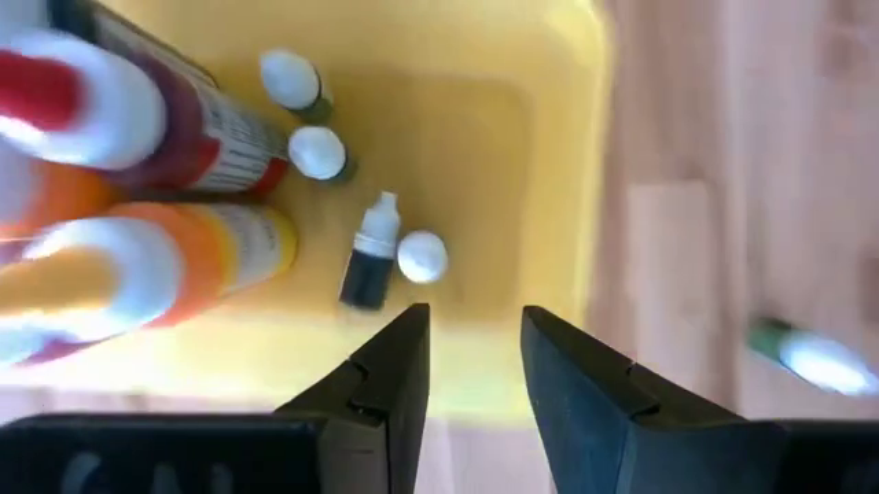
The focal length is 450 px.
Along the approach axis only, how far from the fingertips to the yellow tray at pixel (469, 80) in centimeters? Roughly is fine. Don't use digits. -> Eleven centimetres
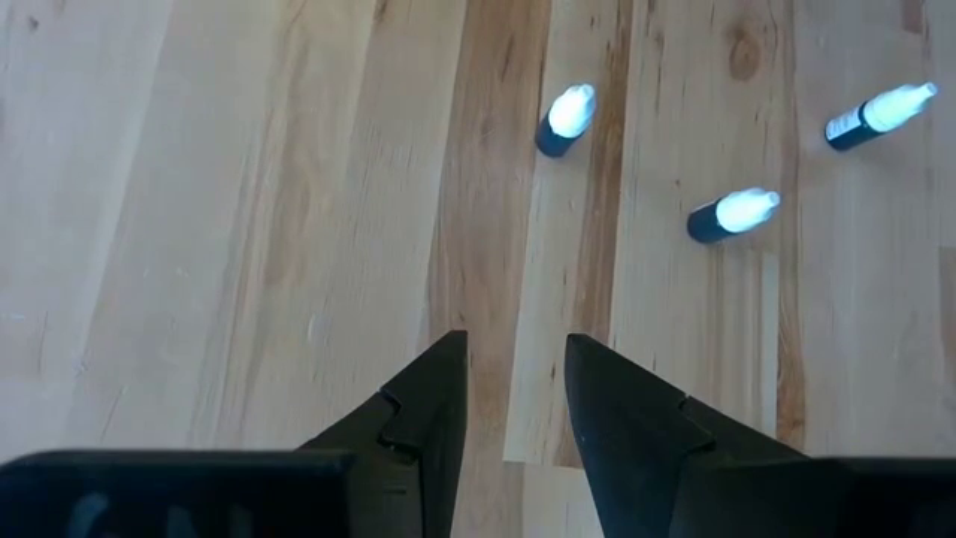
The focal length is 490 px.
Along the approach axis only, how far from the fingertips to the white-capped bottle at pixel (888, 111) in centimeters? Roughly is fine. Don't use digits. -> Fifteen centimetres
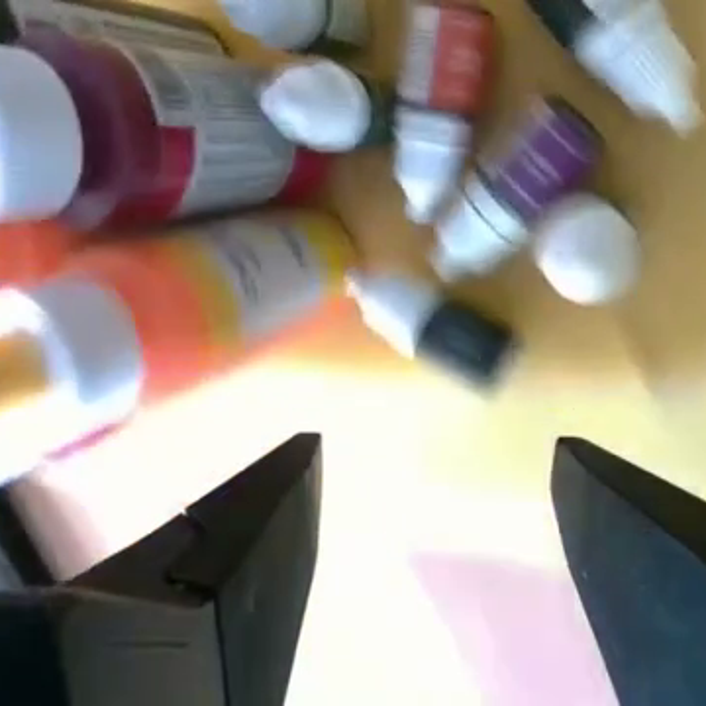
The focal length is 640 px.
Along the approach axis only, how far from the fingertips to the cap at pixel (589, 255) in centimeters? Roughly is fine. Don't use digits. -> Five centimetres
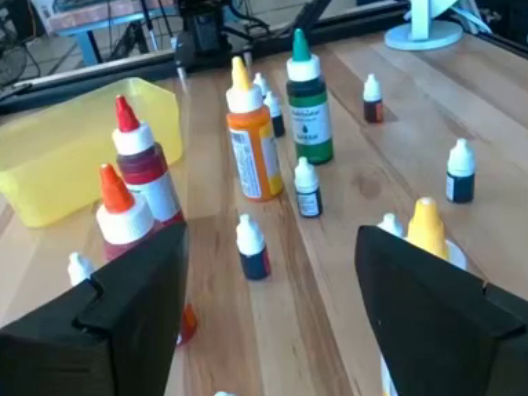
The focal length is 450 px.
Along the approach axis only, how far from the fingertips to the orange cap at pixel (119, 200) in centimeters? Roughly is fine. Don't use digits. -> Twelve centimetres
